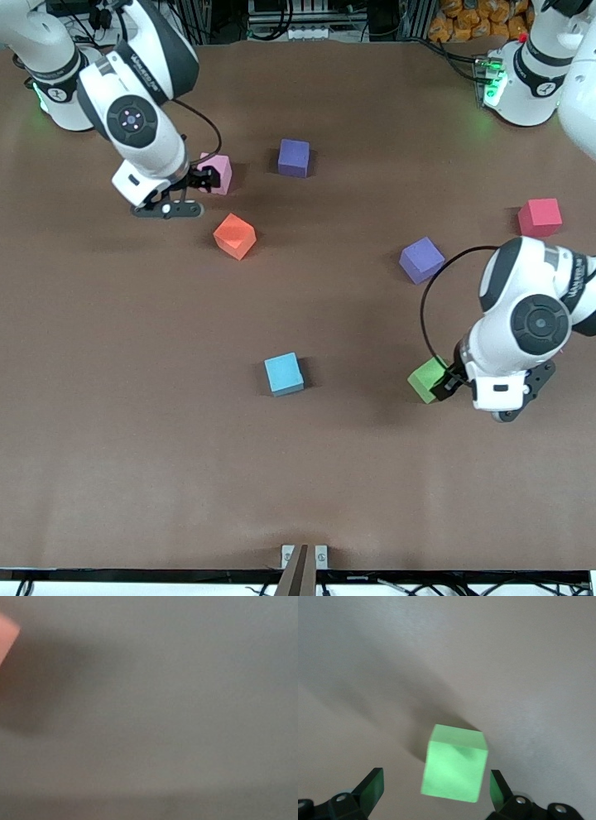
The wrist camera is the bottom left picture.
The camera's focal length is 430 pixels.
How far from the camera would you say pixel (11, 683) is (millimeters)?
223 millimeters

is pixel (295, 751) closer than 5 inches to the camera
nope

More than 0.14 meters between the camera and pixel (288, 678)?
yep

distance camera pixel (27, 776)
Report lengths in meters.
0.240 meters

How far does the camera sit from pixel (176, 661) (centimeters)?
22.4 centimeters

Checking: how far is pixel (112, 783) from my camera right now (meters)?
0.244 meters

